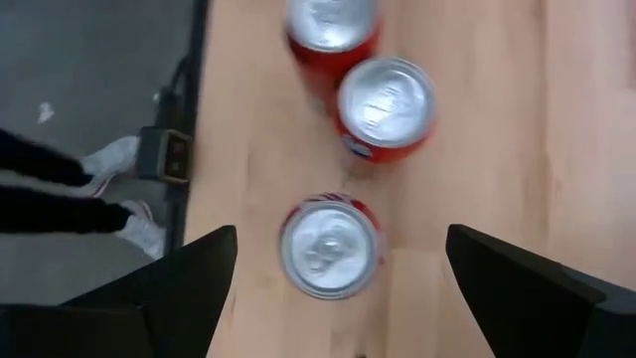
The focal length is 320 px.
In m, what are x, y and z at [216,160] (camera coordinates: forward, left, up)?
(0.321, 0.098, 0.021)

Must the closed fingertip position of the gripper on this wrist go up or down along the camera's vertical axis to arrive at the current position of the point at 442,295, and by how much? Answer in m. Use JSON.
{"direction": "down", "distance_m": 0.084}

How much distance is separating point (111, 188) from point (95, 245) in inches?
8.42

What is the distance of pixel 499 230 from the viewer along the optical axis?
0.29 metres

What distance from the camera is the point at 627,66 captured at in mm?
293

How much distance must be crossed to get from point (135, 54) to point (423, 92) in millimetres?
1376

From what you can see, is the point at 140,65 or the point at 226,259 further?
the point at 140,65

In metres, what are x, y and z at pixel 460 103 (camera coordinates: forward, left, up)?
(0.304, -0.138, 0.073)

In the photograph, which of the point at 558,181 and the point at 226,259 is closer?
the point at 226,259

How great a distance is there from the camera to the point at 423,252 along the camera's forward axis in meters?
0.29

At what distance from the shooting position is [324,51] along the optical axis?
19.4 centimetres

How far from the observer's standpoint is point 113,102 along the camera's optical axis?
1.23 metres

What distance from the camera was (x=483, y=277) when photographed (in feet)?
0.28

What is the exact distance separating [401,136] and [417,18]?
0.20 meters

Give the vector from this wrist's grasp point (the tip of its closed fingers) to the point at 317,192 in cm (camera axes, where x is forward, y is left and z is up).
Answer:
(19.8, 0.8, 0.8)

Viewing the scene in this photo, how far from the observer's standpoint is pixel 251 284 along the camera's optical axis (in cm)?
30.4

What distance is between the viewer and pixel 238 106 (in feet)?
1.06

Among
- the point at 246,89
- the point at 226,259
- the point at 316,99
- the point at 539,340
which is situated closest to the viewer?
the point at 539,340

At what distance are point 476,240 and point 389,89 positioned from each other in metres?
0.12

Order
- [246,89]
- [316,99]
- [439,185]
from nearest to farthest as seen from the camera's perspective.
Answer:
[316,99]
[439,185]
[246,89]

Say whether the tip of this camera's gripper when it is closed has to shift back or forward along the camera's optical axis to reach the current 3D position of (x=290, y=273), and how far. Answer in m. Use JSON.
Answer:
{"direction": "forward", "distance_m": 0.070}

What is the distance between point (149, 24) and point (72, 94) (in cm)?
41.3

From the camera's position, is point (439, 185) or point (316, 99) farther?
point (439, 185)

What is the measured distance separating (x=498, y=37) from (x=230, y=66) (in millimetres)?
266

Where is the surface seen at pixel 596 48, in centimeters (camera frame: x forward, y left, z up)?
(29.7, -26.3, 12.4)

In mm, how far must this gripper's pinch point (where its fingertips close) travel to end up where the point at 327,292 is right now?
80

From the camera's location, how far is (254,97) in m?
0.32
